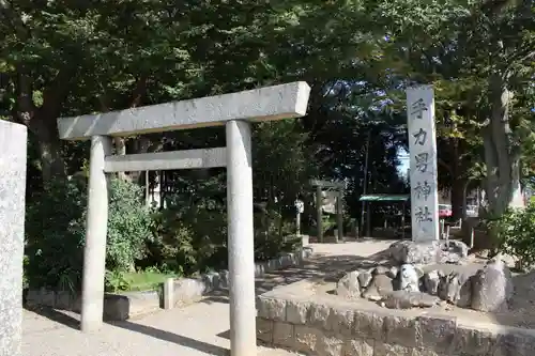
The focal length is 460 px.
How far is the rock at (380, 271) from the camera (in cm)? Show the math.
Endpoints: (371, 271), (389, 269)
Actual size ≈ 24.0 cm
Size in the image = sqrt((389 - 371)^2 + (271 - 269)^2) = 18 px
Distance = focal length * actual size / size in the image = 460 * 24.0 / 18 = 613.3 cm
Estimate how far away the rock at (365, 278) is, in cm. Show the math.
Endpoints: (364, 270), (364, 288)
Actual size ≈ 23.9 cm
Size in the image = 288 - 270 = 18 px
Distance = focal length * actual size / size in the image = 460 * 23.9 / 18 = 610.8 cm
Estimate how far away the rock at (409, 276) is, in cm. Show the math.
Endpoints: (409, 264), (409, 291)
Actual size ≈ 34.6 cm
Size in the image = 291 - 264 = 27 px
Distance = focal length * actual size / size in the image = 460 * 34.6 / 27 = 589.5 cm
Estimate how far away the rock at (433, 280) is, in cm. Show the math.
Endpoints: (432, 270), (432, 294)
Actual size ≈ 31.0 cm
Size in the image = 294 - 270 = 24 px
Distance = focal length * actual size / size in the image = 460 * 31.0 / 24 = 594.2 cm
